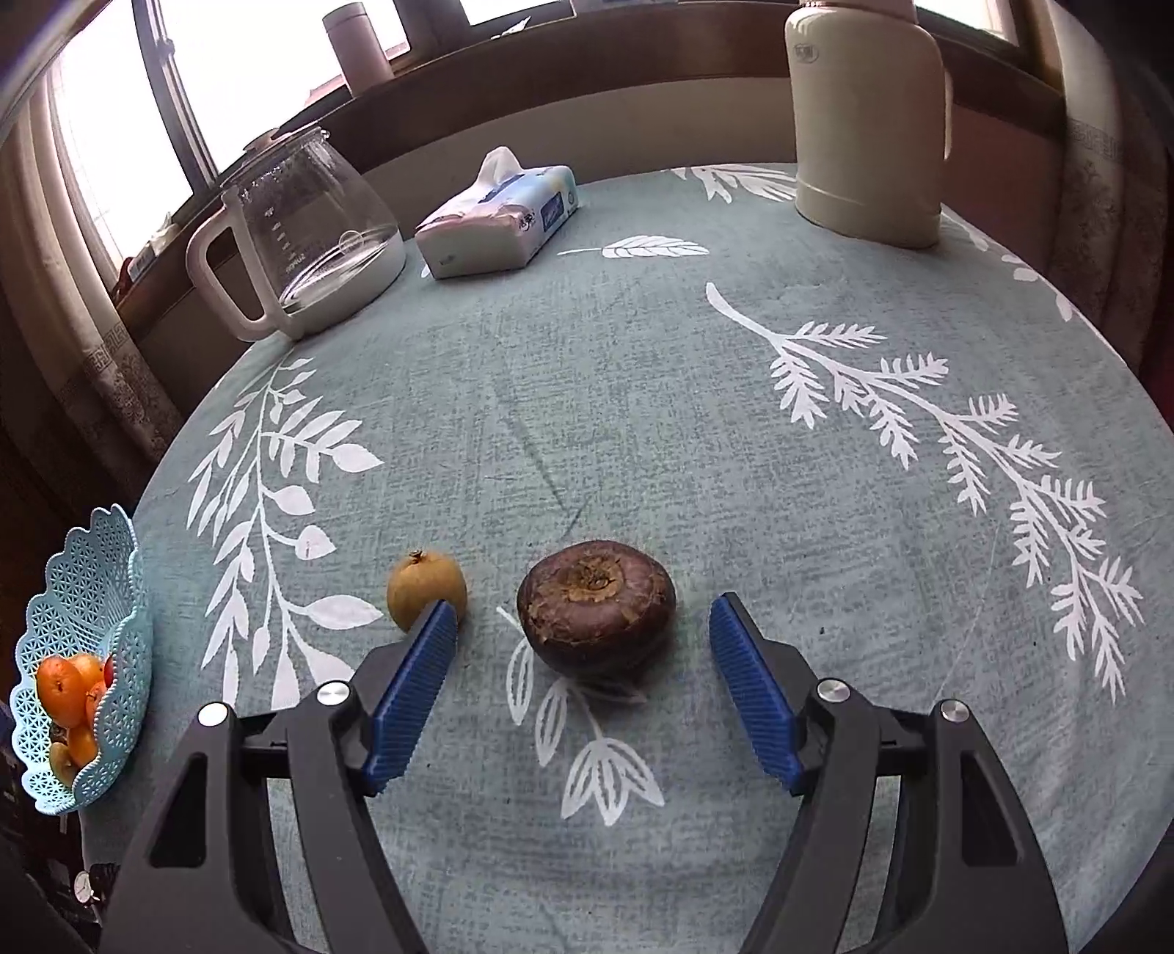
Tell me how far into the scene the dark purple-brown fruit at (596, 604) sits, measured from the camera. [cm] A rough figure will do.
about 11cm
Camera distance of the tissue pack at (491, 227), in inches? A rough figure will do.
about 11in
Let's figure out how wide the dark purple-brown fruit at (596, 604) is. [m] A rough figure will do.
about 0.04m
